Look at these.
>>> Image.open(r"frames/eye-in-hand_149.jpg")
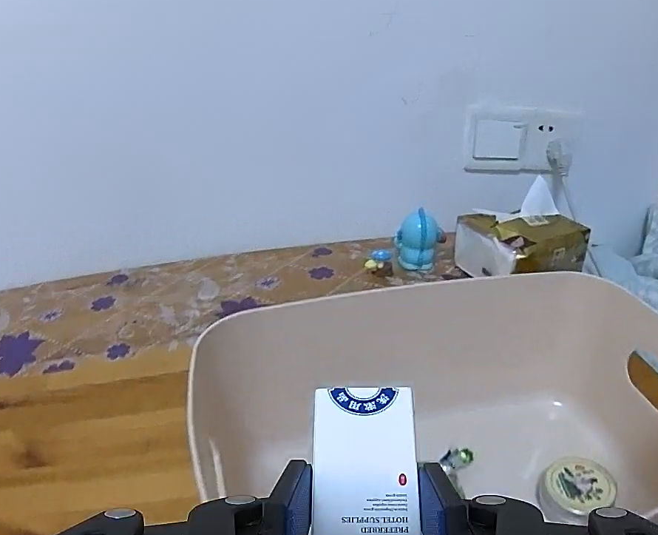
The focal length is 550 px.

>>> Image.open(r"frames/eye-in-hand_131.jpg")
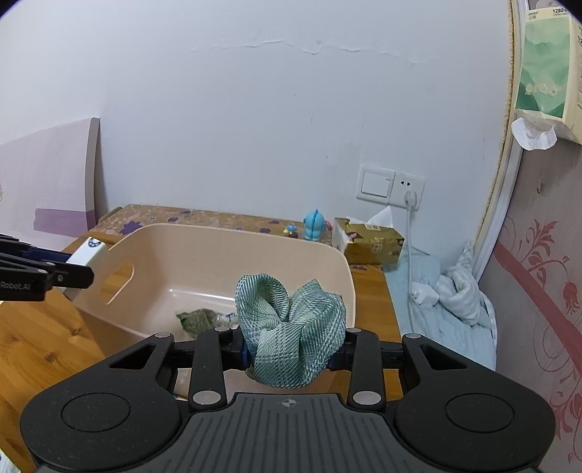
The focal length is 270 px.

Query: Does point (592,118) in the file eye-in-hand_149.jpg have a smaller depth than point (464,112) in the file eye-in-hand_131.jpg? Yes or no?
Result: no
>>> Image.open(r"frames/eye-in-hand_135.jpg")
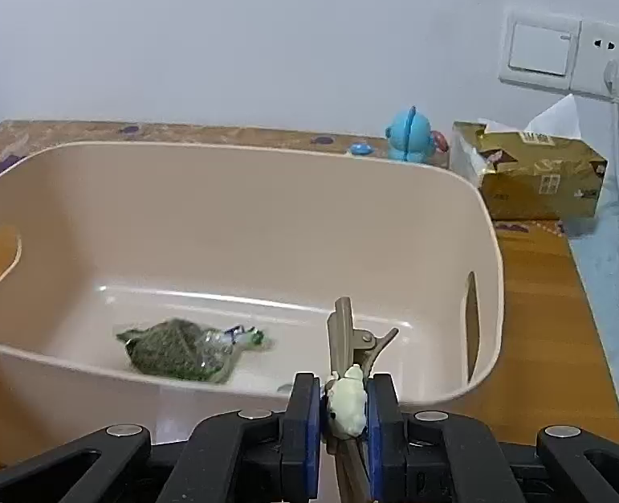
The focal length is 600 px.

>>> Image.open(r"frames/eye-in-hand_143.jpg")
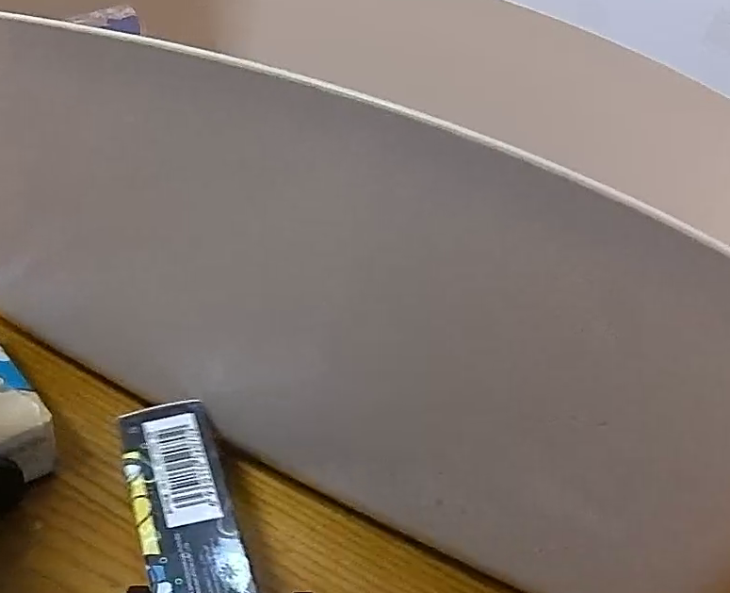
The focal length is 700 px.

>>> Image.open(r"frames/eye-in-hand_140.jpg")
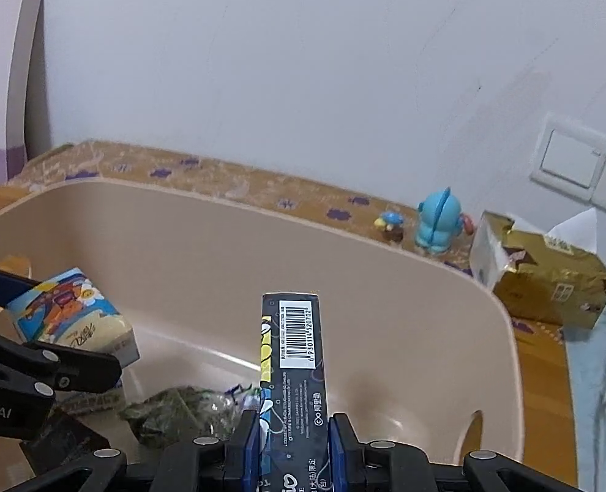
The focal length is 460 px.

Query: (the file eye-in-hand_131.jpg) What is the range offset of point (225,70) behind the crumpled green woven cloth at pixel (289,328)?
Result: 0.45 metres
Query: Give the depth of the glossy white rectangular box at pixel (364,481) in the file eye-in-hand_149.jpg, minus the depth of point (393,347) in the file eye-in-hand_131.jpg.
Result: 0.05 metres
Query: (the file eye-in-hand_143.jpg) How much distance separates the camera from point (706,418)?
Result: 0.12 metres
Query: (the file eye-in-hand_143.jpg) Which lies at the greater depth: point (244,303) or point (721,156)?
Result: point (721,156)
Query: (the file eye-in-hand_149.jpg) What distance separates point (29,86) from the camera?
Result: 0.54 metres
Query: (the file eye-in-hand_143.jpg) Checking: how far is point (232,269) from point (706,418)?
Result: 0.10 metres
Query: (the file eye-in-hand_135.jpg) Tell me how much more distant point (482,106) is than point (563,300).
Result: 0.23 metres
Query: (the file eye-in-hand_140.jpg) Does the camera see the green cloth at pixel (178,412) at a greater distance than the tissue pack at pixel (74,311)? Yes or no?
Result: yes
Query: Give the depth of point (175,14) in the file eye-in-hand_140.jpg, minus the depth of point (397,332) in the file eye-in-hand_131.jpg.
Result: 0.19 metres
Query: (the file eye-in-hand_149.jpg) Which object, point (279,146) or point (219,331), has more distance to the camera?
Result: point (279,146)
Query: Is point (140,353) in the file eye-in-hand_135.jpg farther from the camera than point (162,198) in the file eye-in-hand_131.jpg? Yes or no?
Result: no
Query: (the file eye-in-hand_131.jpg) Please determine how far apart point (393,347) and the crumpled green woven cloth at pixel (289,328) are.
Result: 0.04 metres
